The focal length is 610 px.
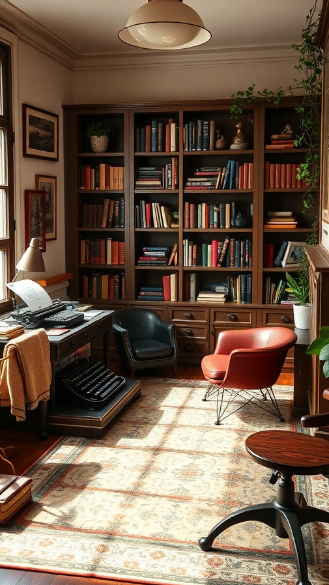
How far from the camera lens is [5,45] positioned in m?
4.78

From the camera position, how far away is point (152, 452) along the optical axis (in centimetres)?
404

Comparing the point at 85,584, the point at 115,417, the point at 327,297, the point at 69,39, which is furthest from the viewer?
the point at 69,39

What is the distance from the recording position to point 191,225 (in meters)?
6.11

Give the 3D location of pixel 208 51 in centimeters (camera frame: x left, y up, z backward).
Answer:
(-43, 235, -591)

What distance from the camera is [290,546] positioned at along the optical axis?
9.60 ft

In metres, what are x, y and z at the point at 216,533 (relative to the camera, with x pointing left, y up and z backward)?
(-0.24, -1.12, -2.87)

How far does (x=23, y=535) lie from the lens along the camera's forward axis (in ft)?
9.82

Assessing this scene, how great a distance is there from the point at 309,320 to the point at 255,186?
1.53 m

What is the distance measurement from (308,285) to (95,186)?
2433mm

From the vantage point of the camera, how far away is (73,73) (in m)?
6.37

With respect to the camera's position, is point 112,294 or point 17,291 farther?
point 112,294

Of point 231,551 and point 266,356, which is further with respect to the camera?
point 266,356

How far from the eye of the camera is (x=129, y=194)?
20.2 feet

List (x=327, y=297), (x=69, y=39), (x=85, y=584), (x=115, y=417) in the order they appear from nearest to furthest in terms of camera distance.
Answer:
(x=85, y=584)
(x=327, y=297)
(x=115, y=417)
(x=69, y=39)

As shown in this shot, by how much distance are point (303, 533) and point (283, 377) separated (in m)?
2.83

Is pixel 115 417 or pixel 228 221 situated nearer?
pixel 115 417

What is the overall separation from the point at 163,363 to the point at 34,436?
5.32 ft

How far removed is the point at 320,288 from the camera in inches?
149

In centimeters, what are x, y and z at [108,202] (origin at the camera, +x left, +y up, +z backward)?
(58, 93, -629)

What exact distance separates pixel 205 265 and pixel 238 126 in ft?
4.59

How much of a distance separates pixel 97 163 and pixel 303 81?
2.37 metres

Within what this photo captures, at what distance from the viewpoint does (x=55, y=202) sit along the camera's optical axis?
5940 millimetres
